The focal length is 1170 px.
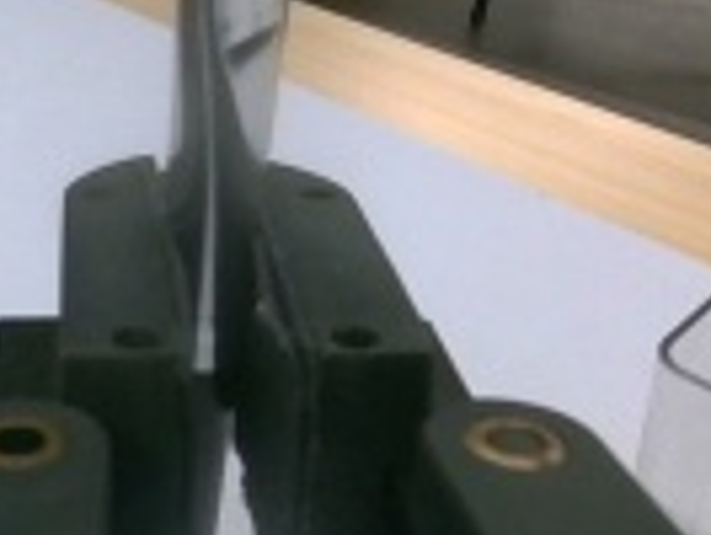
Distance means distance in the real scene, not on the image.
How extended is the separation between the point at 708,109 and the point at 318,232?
73.89 inches

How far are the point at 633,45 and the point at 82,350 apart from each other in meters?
2.046

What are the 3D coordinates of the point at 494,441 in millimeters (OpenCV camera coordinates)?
(7, 9, 68)

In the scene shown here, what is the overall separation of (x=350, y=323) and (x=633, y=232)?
15.37 inches

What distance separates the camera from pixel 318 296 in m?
0.074

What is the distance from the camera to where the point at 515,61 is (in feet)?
6.505

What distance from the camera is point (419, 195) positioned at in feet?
1.533

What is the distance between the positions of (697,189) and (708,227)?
26 millimetres

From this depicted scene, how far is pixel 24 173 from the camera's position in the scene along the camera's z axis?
0.473 meters

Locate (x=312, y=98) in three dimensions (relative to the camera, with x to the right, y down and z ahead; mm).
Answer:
(-20, -75, 522)

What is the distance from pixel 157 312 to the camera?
0.073 meters

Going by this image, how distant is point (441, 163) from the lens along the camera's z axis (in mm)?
486

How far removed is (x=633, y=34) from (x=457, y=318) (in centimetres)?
173.9

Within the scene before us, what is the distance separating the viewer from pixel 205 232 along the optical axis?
81 mm

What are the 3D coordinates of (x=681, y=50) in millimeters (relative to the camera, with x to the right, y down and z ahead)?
(510, -353, 2005)

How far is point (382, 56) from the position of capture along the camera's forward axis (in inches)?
23.72

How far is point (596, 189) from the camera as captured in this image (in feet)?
1.677
